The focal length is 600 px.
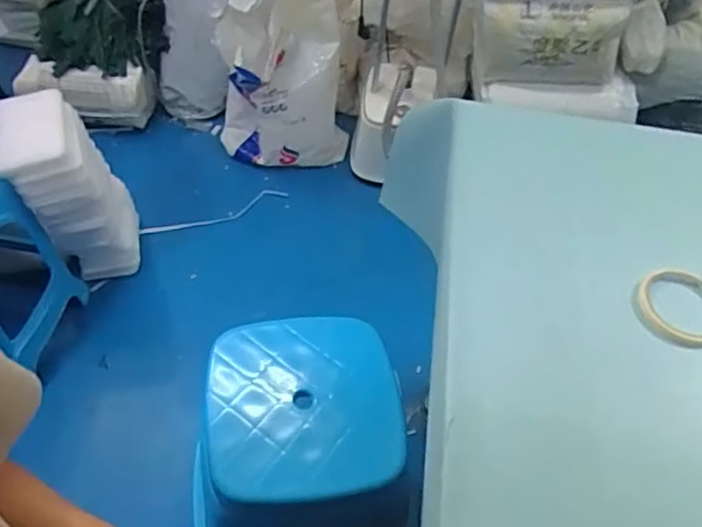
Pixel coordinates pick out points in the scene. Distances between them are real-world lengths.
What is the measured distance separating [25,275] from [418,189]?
1023 millimetres

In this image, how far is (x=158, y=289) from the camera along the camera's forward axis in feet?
5.03

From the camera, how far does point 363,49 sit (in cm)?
184.1

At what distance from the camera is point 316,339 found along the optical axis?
3.014ft

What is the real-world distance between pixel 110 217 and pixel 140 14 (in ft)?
2.67

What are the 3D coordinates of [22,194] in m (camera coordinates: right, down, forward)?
(-0.662, -0.139, 1.169)

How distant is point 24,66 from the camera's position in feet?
6.21

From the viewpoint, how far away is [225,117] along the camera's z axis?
1880 millimetres

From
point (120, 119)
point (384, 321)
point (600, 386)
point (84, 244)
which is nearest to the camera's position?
point (600, 386)

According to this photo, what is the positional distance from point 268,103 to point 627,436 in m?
1.38

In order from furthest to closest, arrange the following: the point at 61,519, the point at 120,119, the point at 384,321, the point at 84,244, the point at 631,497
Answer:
the point at 120,119 → the point at 384,321 → the point at 84,244 → the point at 631,497 → the point at 61,519

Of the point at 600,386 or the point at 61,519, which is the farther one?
the point at 600,386

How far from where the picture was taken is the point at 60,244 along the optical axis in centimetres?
135.0

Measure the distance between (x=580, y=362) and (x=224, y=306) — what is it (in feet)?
3.48

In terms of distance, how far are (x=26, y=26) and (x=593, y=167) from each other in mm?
1985

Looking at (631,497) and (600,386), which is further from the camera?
(600,386)

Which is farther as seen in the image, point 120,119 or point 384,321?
point 120,119

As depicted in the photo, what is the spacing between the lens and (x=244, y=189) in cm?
187.7

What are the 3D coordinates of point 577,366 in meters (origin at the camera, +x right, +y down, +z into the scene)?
(0.223, 0.101, 0.613)

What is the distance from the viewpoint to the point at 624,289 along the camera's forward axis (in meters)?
0.65

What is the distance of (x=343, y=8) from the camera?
1774 millimetres

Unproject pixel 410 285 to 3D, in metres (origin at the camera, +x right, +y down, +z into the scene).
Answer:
(0.137, 0.050, 1.425)

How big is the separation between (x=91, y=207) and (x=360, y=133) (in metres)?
0.80
